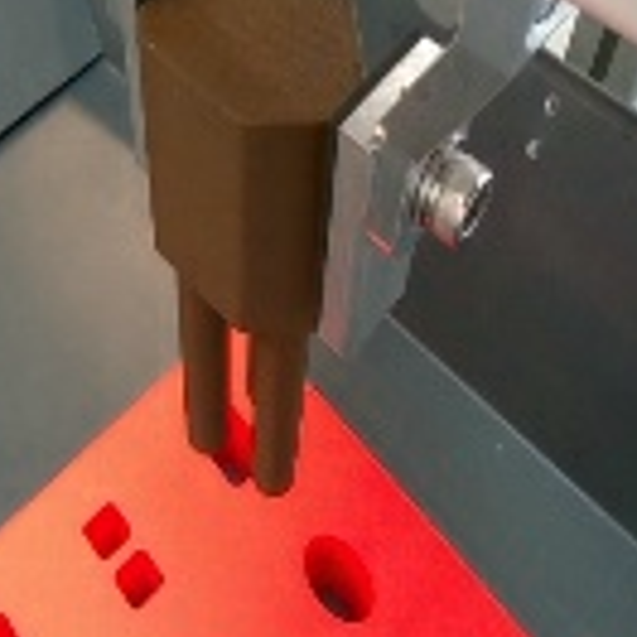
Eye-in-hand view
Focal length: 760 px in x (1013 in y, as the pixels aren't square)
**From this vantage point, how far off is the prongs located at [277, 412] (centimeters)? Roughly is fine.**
17 cm

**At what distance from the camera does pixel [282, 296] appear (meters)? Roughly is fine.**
0.14 m

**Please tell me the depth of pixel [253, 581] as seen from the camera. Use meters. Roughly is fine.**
0.34 m

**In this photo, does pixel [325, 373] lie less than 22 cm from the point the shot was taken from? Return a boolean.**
false

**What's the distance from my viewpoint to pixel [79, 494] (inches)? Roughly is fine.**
14 in

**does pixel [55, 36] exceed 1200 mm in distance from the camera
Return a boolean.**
false

